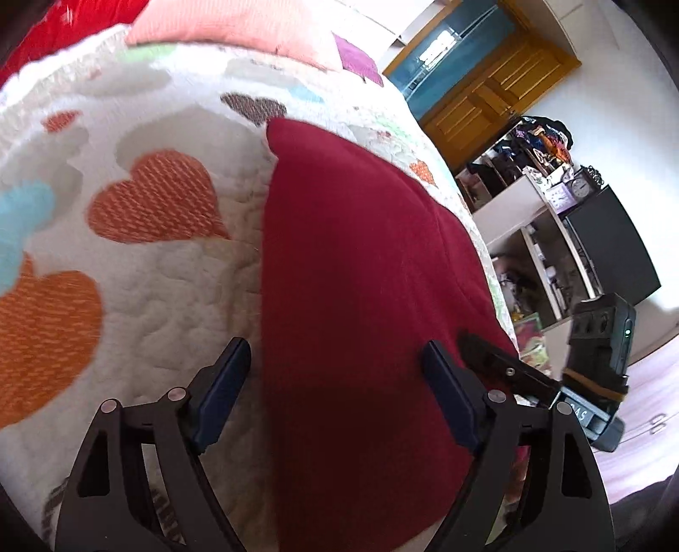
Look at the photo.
Can you see the dark red garment? Answer in JSON.
Answer: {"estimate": true}
Locate the wooden door and estimate the distance from the camera (centimeters). Answer in JSON.
Answer: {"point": [492, 94], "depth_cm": 180}
Is the spot at 249,473 or the spot at 140,161 the nearer one? Answer in JSON.
Answer: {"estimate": "spot at 249,473"}
Find a heart-patterned quilt. Give the pixel, then the depth in centimeters. Answer in JSON.
Answer: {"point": [178, 289], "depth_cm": 12}
